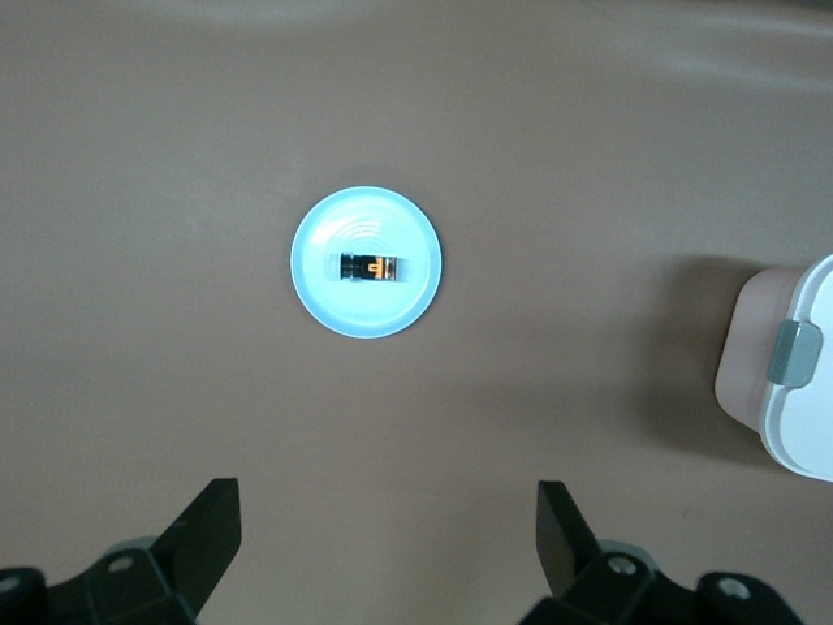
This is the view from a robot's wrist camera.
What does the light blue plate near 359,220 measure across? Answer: 18.5 centimetres
